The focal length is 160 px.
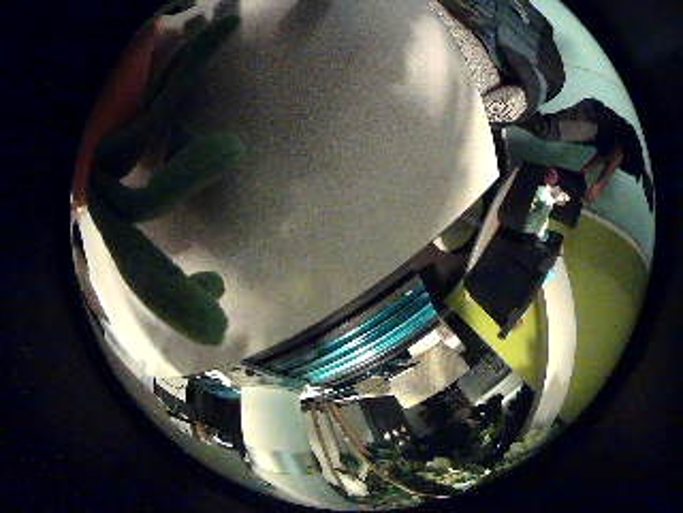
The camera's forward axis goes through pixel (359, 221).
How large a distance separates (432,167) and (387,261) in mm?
51

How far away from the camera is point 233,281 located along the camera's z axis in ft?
0.185

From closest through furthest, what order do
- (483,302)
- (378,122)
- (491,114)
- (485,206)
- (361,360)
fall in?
(378,122) → (361,360) → (491,114) → (483,302) → (485,206)

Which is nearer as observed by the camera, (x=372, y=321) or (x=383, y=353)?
(x=372, y=321)

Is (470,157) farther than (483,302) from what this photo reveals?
No

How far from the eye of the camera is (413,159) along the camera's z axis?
0.065m

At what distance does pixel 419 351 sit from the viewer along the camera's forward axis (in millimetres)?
853

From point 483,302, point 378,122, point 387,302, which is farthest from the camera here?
point 483,302

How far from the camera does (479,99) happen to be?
66 mm

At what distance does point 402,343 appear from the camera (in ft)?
0.666

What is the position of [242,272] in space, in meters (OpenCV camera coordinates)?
(-0.052, 0.024, 0.057)

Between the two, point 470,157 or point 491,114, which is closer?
point 470,157

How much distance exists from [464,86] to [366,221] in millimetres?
90

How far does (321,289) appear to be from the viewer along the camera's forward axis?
0.072m

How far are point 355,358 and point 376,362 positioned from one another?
56 mm

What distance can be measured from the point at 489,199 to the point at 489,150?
58.80 inches

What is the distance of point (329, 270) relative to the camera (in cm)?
7.0

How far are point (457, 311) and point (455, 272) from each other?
0.557 m

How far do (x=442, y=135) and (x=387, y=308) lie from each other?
16.7 centimetres

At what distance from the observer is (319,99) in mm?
47

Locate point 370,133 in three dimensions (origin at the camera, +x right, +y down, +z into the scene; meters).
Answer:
(0.003, -0.032, 0.056)

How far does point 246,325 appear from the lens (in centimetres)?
6.5

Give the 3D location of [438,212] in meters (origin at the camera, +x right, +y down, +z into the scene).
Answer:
(0.041, -0.003, 0.080)
